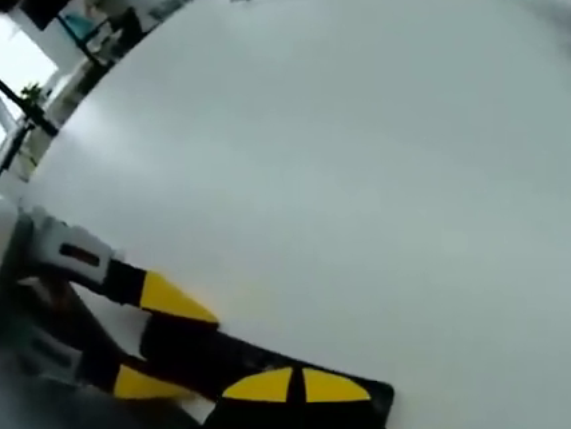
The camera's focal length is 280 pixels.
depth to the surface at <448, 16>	24.5 cm
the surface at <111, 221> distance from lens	26.0 cm
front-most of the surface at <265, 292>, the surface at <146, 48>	the surface at <265, 292>
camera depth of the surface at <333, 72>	24.5 cm
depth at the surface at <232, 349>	13.9 cm
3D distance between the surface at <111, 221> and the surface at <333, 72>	26.9 cm
